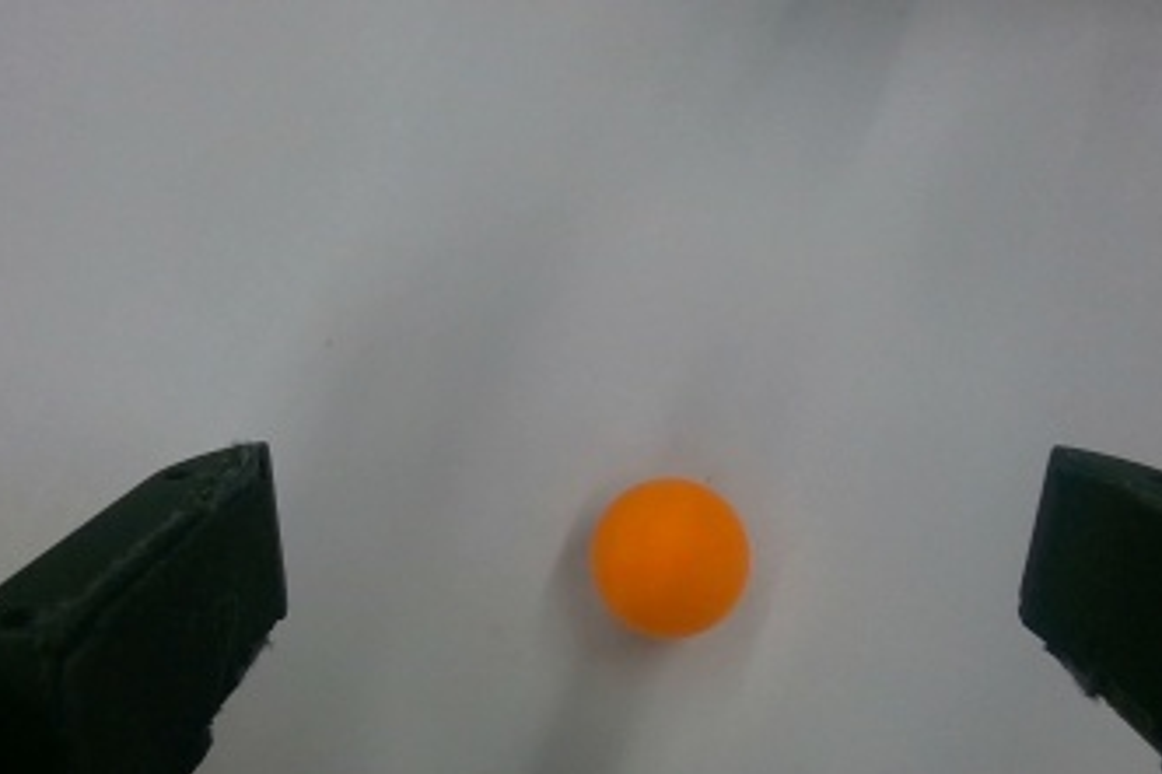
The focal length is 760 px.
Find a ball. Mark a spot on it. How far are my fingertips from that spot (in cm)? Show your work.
Where the fingertips would meet: at (649, 471), depth ~ 11.4 cm
Ball: at (673, 558), depth ~ 18.1 cm
Forward = object depth - fingertip depth = 18.1 - 11.4 = 6.7 cm
Right of the fingertips ~ 1.1 cm
Down from the fingertips ~ 2.5 cm
Total distance = sqrt(forward**2 + right**2 + down**2) = sqrt(6.7**2 + 1.1**2 + 2.5**2) = 7.2 cm
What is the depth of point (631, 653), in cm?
20.9
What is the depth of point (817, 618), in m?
0.21
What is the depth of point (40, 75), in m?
0.29
